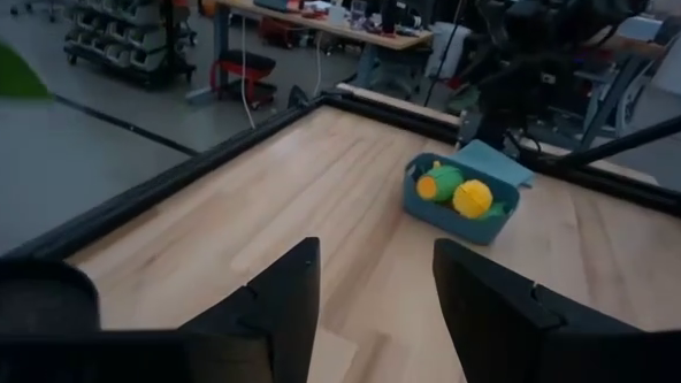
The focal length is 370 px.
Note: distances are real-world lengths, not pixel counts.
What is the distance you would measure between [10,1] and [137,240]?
4.958 metres

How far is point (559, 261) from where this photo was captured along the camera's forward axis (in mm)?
497

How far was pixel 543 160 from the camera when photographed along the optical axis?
2.388ft

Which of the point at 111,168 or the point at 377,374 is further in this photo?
the point at 111,168

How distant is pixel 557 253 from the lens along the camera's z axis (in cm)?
51.2

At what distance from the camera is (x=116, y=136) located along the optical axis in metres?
2.233

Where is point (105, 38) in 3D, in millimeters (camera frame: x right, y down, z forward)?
(-1730, -1125, 2736)

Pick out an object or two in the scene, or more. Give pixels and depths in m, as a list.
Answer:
- tub (448, 219): 0.496 m

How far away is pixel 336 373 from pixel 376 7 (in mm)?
2161

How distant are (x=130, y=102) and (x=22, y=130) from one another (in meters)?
0.675

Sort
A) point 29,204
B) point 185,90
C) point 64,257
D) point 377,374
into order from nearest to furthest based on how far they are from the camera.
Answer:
point 377,374
point 64,257
point 29,204
point 185,90

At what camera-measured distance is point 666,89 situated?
3663 mm

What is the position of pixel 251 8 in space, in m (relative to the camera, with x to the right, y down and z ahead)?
(-0.518, -1.065, 2.167)

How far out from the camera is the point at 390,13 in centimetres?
209.0

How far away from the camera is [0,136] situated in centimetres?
202.5

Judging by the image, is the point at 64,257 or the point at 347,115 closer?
the point at 64,257

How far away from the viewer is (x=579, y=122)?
2537 millimetres

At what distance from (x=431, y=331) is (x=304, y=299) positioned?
0.328 meters
